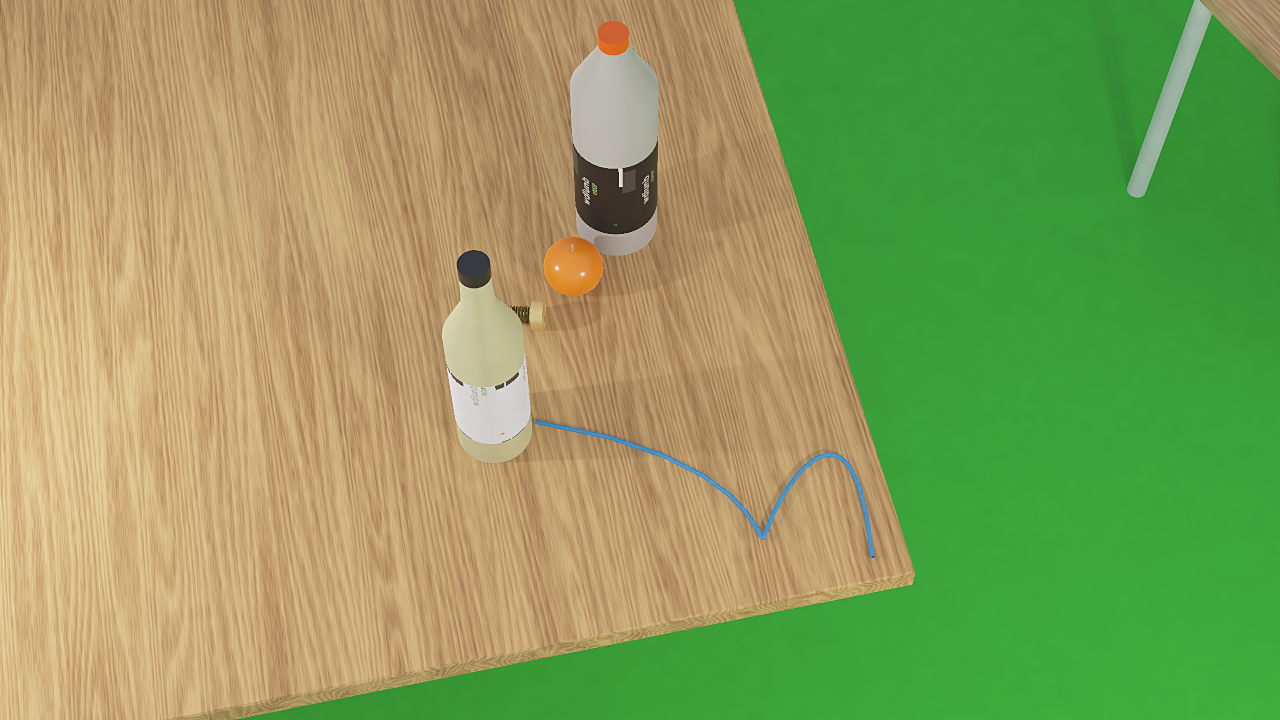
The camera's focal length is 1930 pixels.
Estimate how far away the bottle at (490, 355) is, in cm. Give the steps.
Actual span ≈ 7.3 cm
Endpoints: (446, 360), (524, 352)
Apparent span = √((524 - 446)² + (360 - 352)²) = 78 px
Distance from the camera = focal length × actual span / apparent span = 1930 × 7.3 / 78 = 180.6 cm
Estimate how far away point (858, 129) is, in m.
2.981
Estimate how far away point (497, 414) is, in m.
1.869
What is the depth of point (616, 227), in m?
2.039
